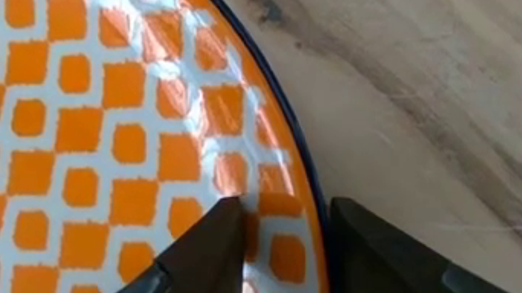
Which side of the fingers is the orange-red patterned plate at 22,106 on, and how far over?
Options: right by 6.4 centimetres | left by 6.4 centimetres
left by 6.4 centimetres
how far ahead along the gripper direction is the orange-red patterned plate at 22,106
1.7 centimetres
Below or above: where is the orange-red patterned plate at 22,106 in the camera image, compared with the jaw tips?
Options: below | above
above
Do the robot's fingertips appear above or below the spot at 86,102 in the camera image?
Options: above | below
below
